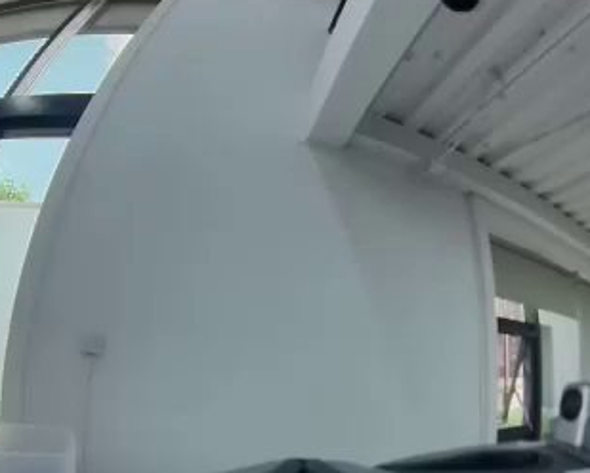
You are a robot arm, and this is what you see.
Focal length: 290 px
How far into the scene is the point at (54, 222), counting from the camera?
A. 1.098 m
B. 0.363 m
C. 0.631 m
A. 1.098 m

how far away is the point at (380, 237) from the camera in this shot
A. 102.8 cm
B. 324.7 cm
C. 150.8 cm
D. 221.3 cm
C. 150.8 cm

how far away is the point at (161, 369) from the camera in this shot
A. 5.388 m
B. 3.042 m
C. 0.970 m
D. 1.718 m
C. 0.970 m

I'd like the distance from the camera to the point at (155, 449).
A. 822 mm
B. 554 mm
A. 822 mm

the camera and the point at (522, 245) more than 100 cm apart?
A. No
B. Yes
B. Yes

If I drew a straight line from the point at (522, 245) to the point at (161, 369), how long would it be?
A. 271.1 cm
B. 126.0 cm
A. 271.1 cm

